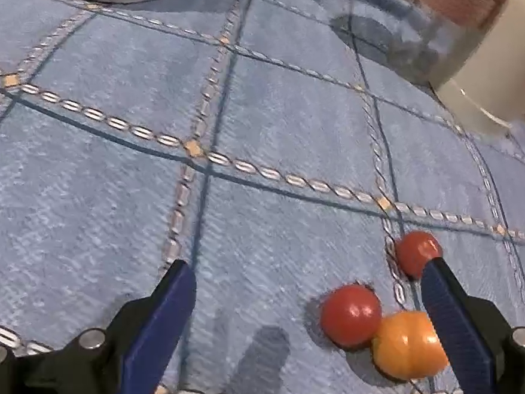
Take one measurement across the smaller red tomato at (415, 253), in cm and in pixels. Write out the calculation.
True size ~ 2.7 cm
Opposite edges: (400, 268), (433, 236)
Apparent size = sqrt((433 - 400)**2 + (268 - 236)**2) = 46 px
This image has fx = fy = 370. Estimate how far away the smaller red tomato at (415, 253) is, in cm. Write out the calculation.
Distance = focal length * true size / apparent size = 370 * 2.7 / 46 = 21.7 cm
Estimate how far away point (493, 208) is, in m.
0.297
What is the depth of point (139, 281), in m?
0.142
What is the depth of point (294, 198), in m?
0.213
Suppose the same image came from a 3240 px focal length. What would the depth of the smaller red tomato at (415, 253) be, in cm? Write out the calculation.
Distance = focal length * true size / apparent size = 3240 * 2.7 / 46 = 190.2 cm
